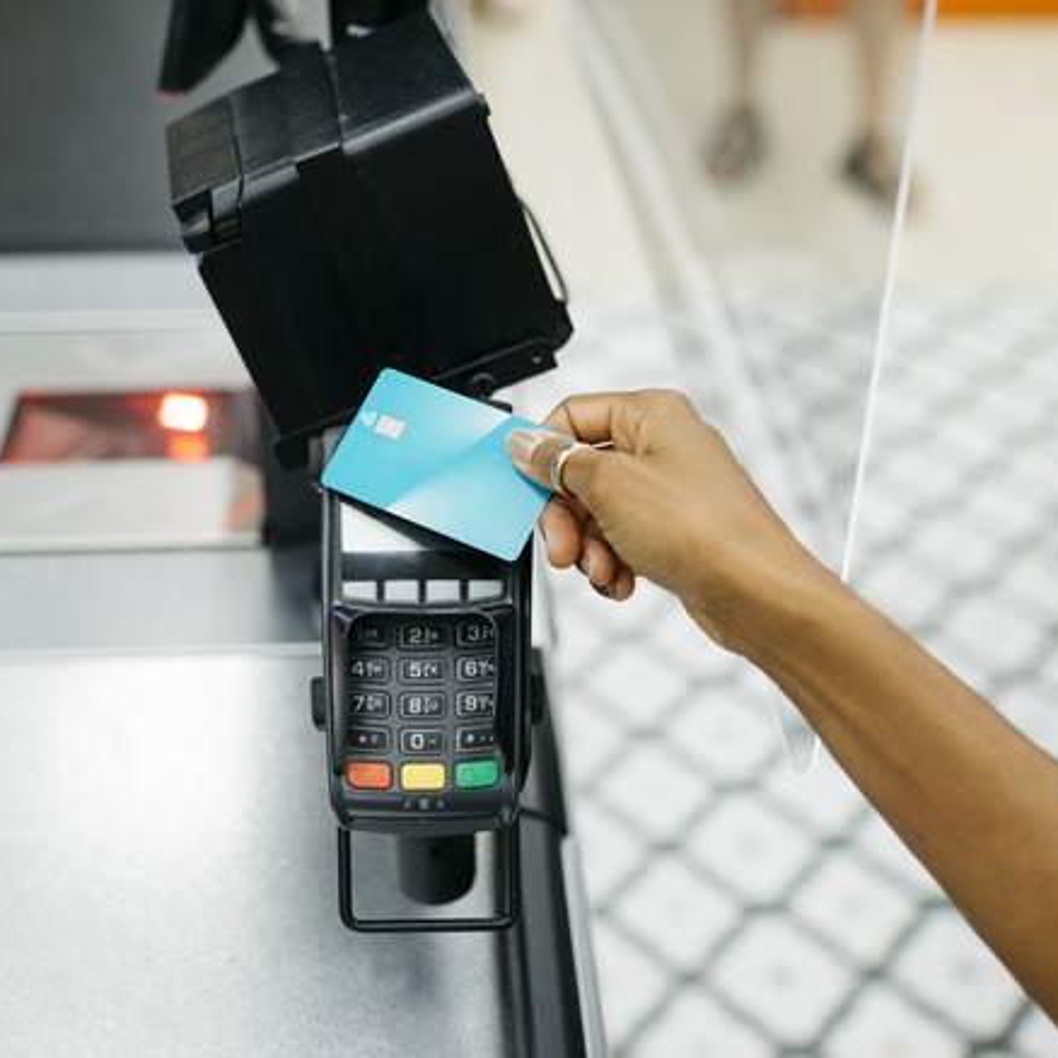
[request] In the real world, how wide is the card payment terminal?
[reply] 3.4 inches
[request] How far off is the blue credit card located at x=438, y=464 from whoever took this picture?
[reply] 31.9 inches
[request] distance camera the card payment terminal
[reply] 31.2 inches
